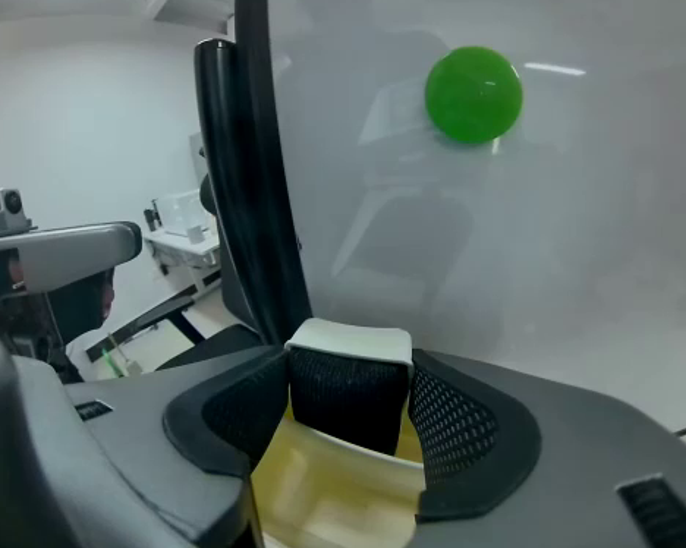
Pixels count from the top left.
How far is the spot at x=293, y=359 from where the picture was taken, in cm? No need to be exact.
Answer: The camera is 11 cm from the spot at x=293, y=359.
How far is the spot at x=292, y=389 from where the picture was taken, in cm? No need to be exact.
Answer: The camera is 11 cm from the spot at x=292, y=389.
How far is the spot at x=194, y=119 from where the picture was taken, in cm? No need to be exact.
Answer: The camera is 169 cm from the spot at x=194, y=119.
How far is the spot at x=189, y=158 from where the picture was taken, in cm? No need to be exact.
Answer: The camera is 181 cm from the spot at x=189, y=158.
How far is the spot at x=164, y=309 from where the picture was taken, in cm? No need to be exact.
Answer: The camera is 80 cm from the spot at x=164, y=309.
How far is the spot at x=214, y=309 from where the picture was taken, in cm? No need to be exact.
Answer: The camera is 219 cm from the spot at x=214, y=309.
